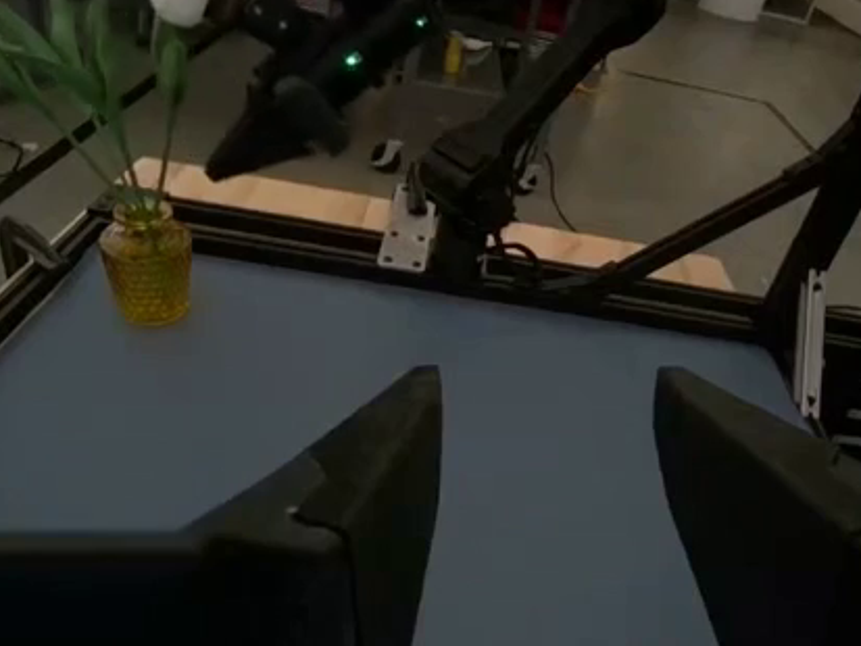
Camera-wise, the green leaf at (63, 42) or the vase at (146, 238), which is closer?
Of the green leaf at (63, 42) and the vase at (146, 238), nearest the camera position is the green leaf.
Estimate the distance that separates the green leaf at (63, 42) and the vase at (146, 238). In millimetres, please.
Measured point to point, the green leaf at (63, 42) and the vase at (146, 238) are 159 mm apart.
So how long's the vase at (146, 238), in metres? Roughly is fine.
In the real world, the longest dimension of the vase at (146, 238) is about 0.10 m.
